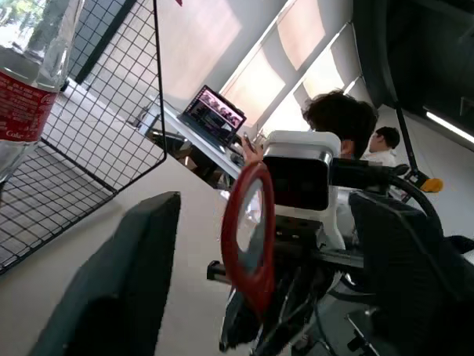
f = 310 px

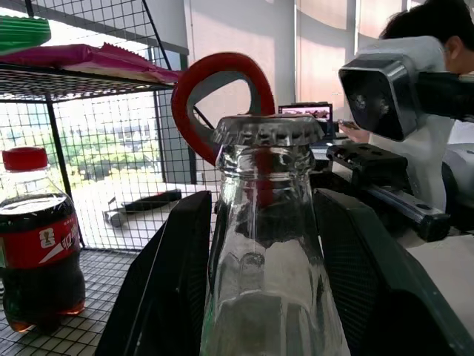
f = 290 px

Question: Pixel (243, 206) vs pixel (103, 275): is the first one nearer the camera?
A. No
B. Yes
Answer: B.

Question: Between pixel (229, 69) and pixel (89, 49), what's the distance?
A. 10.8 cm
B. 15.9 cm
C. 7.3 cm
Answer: A.

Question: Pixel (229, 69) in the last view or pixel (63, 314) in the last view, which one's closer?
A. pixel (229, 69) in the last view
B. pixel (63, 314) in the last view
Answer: A.

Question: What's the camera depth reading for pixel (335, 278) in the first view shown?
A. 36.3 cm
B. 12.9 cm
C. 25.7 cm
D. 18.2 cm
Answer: D.

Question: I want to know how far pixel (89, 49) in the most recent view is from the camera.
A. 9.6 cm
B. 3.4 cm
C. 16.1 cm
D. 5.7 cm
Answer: C.

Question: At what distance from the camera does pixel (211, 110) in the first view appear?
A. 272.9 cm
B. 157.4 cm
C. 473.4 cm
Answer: B.

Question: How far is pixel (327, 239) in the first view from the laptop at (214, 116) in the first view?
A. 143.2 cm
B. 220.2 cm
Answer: A.

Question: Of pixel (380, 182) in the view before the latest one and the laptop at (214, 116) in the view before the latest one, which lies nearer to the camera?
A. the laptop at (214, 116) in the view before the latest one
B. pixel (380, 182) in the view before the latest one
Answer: B.

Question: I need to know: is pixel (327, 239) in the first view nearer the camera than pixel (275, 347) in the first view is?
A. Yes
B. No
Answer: B.

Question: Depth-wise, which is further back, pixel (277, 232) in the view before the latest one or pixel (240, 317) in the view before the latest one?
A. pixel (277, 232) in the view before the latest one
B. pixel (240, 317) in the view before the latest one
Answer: A.

